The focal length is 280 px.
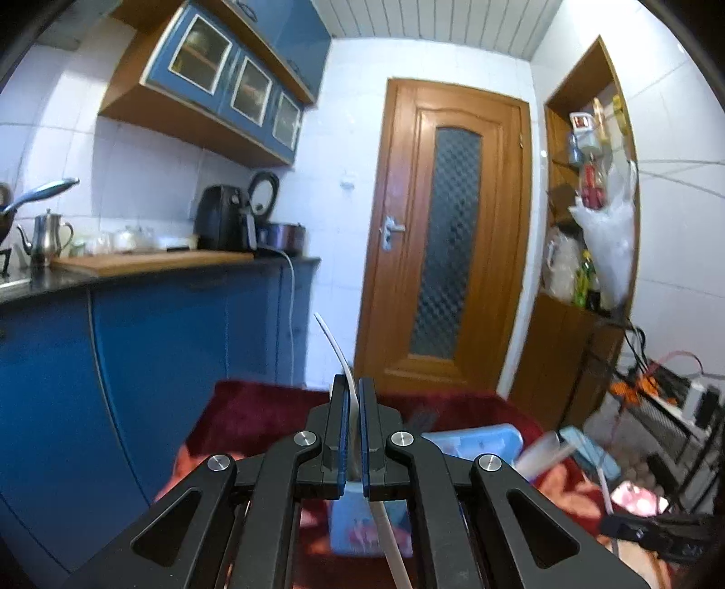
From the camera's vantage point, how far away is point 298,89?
3.717 ft

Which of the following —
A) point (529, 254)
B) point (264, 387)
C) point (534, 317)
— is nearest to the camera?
point (264, 387)

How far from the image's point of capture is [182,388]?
0.642 m

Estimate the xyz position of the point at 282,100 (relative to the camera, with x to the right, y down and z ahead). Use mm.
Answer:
(-382, -1083, 1114)

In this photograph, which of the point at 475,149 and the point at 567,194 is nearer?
the point at 567,194

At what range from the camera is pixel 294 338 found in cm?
141.7

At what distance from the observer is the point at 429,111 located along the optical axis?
4.042ft

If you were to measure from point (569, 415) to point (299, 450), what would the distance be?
84.5cm

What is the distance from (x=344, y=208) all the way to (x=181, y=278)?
3.429 feet

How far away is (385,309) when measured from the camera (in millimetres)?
1489

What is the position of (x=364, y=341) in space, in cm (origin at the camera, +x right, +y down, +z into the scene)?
(4.2, 17.2, 153.9)

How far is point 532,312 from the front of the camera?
121.5 centimetres

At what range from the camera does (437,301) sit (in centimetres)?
144.2

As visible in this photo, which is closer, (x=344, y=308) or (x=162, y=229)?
(x=162, y=229)

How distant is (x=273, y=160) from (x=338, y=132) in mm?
410

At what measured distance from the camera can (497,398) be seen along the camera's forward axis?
20.77 inches

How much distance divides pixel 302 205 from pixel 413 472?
5.226ft

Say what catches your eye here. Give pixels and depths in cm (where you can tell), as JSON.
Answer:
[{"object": "white fork", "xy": [338, 358]}, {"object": "blue caddy", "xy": [471, 442], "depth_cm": 24.5}]
